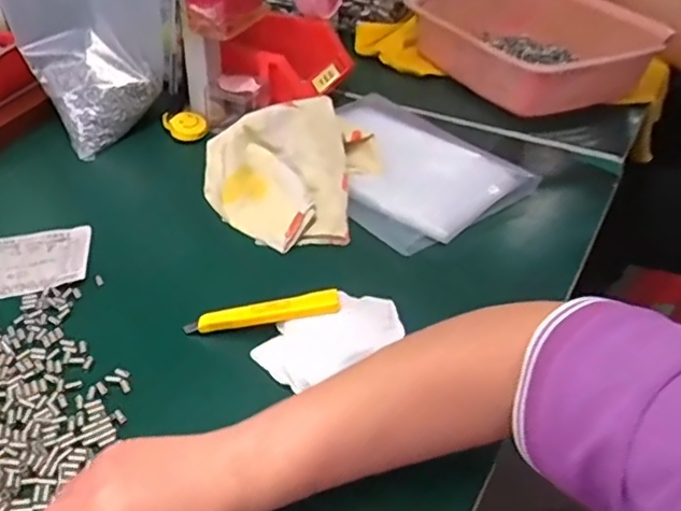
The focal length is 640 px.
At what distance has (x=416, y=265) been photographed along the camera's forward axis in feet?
1.93

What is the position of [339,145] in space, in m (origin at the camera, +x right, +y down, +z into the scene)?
(-0.005, -0.107, 0.647)

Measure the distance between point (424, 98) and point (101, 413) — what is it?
60.2 cm

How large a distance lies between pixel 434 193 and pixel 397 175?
0.134 ft

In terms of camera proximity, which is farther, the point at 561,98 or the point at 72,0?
the point at 561,98

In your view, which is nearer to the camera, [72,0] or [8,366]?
[8,366]

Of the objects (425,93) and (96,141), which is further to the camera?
(425,93)

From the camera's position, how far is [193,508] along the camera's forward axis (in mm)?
323

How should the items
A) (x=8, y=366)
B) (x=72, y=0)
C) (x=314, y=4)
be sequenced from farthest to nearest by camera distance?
(x=314, y=4) → (x=72, y=0) → (x=8, y=366)

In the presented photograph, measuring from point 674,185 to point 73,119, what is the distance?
0.90 meters

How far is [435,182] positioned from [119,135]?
0.35 m

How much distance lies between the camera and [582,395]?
318mm

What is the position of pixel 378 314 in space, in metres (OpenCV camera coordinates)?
(0.027, 0.048, 0.508)

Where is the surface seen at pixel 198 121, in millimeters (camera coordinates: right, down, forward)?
(-167, -154, 735)

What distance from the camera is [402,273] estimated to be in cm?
57.5

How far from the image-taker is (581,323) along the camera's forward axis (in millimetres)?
359

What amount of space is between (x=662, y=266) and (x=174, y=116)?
33.66 inches

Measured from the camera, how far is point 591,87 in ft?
2.65

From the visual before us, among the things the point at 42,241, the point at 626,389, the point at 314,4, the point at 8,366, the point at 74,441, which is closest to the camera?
the point at 626,389

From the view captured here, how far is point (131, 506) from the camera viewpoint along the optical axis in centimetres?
30.8

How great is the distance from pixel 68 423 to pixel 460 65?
0.63 metres

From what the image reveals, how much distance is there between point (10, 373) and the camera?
1.487 ft

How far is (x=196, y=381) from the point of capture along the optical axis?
465 mm
